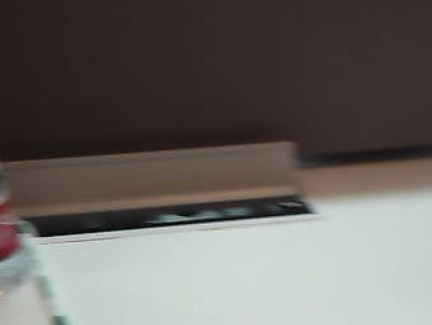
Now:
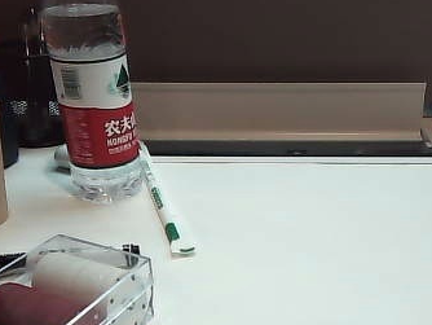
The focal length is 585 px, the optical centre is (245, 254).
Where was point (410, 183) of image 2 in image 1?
[284, 243]
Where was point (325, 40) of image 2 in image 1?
[196, 109]
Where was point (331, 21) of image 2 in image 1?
[199, 92]
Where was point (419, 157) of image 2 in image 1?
[292, 214]
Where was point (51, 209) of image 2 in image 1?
out of view
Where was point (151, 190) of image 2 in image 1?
[38, 279]
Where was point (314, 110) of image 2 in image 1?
[194, 174]
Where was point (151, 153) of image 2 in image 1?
[36, 234]
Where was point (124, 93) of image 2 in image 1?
out of view
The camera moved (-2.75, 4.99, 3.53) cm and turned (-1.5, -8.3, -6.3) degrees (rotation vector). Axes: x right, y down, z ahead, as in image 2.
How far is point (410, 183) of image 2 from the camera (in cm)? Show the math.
In image 1: (284, 243)
Lens distortion: small
Without the rotation = (284, 243) rotated by (1.5, 8.3, 6.3) degrees = (372, 236)
Disparity in y = 236 - 183 = 53 px
Pixels from centre = 236 - 254 = -18 px
Depth = (focal length * move down - pixels from centre * move ahead) / disparity = (585 * 4.99 - (-18) * 3.53) / 53 = (2919.15 - (-63.54)) / 53 = 2982.69 / 53 = 56.3 cm
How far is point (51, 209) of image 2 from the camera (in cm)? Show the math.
In image 1: out of view, so can't triangulate
Depth ~ 51.8 cm
